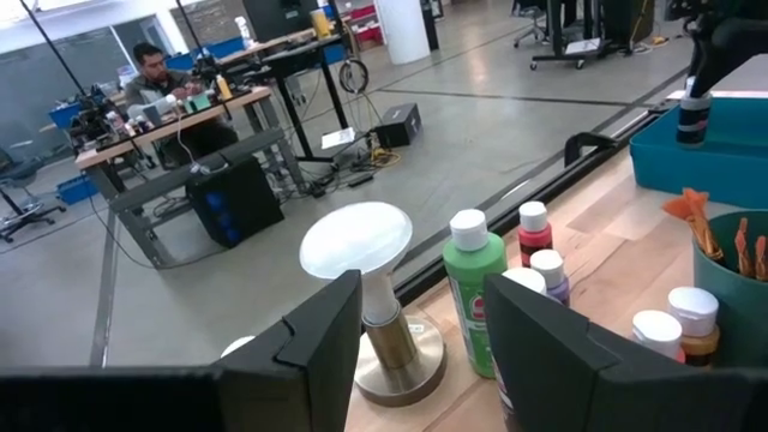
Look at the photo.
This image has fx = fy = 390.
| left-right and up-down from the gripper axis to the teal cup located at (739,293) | Right by 0.213m; down by 0.072m. |
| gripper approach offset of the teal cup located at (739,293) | 0.118m. |
